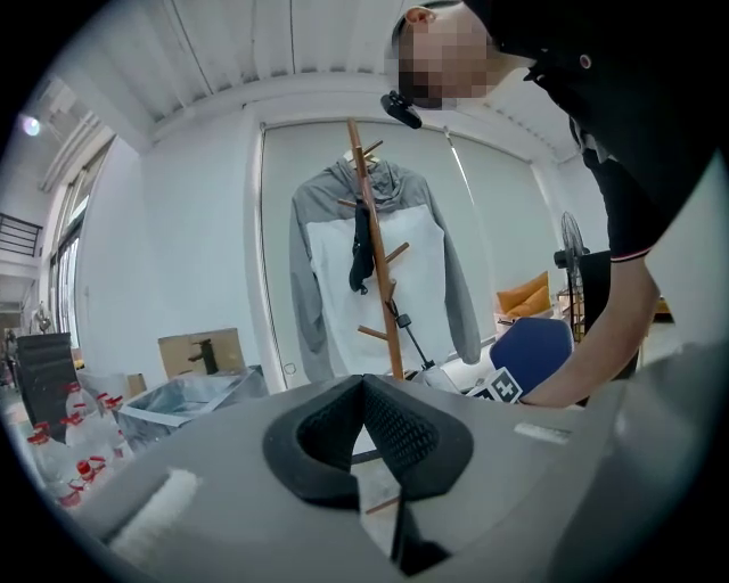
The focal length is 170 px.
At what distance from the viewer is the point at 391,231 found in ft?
1.69

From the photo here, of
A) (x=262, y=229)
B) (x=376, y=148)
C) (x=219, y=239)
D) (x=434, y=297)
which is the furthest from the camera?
(x=376, y=148)

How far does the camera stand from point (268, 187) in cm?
100.7

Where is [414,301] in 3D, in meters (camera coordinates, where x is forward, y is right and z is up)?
(0.483, 0.148, -0.034)

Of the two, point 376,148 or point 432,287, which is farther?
point 376,148

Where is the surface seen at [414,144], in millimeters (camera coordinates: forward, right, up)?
(1254, 467, 1329)

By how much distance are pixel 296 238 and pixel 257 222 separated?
739 millimetres

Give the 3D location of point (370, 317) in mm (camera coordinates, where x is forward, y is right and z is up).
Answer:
(474, 22, -78)

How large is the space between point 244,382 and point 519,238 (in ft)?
8.22

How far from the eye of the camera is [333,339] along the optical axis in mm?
467

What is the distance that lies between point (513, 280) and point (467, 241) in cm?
68.1

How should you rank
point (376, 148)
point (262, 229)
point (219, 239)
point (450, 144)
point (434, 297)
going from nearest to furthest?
1. point (434, 297)
2. point (219, 239)
3. point (262, 229)
4. point (376, 148)
5. point (450, 144)

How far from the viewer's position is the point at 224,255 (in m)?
0.75

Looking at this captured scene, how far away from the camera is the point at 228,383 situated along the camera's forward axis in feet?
1.78

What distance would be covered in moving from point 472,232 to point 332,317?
1430 mm

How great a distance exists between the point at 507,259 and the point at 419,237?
4.923 feet

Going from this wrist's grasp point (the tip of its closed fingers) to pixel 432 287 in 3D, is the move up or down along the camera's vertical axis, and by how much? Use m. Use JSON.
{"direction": "up", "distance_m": 0.059}

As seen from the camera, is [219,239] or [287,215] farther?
[287,215]

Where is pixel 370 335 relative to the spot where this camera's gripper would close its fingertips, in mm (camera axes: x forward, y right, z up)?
(354, 14, -74)

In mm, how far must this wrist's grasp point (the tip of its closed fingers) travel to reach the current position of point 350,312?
371

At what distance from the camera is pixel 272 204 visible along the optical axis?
1.00 meters

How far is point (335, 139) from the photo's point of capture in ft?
3.67

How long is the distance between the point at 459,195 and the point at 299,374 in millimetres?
1883

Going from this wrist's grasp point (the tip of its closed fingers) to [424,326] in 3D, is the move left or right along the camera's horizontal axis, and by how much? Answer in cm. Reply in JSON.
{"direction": "right", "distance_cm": 17.0}

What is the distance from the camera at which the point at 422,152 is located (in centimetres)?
126.1

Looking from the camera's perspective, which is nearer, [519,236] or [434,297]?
[434,297]

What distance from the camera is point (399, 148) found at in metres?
1.22
